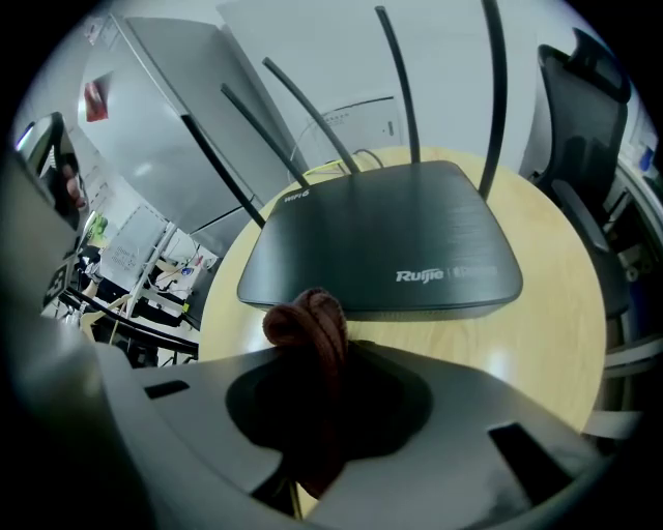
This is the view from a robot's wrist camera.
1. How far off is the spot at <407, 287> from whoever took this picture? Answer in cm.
about 9.2 centimeters
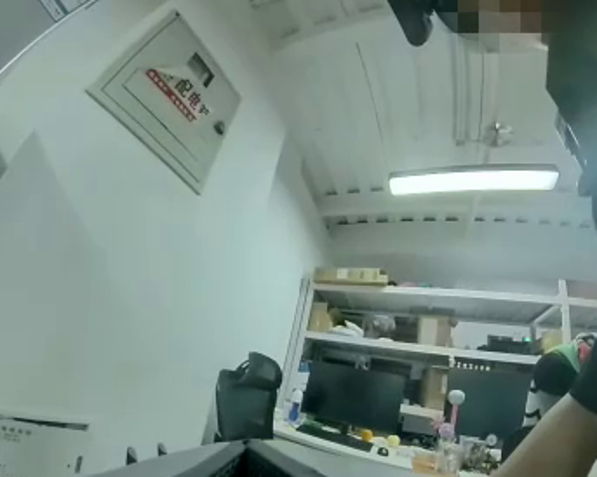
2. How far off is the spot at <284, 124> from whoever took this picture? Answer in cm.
about 158.8 centimeters
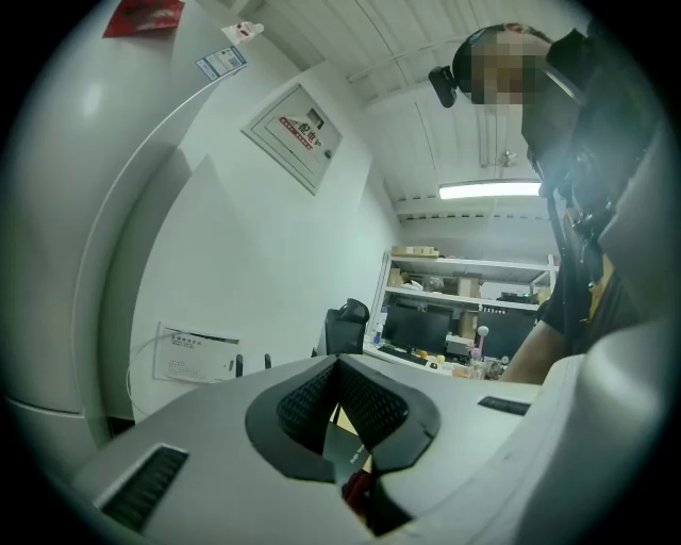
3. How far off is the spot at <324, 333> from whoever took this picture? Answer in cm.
about 99.7 centimeters
